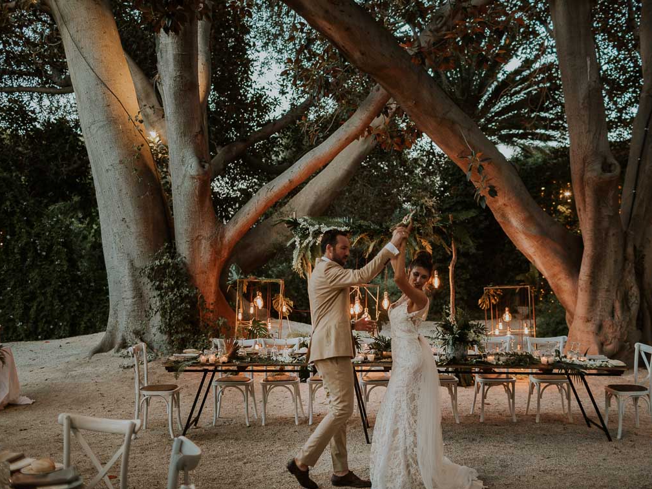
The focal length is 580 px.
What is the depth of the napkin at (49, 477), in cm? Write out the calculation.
Edge pixels: (10, 483), (79, 474)
True size ≈ 24.8 cm
Size in the image = √((79 − 10)² + (483 − 474)²) = 70 px
Depth = focal length × true size ÷ size in the image = 580 × 24.8 ÷ 70 = 205.5 cm
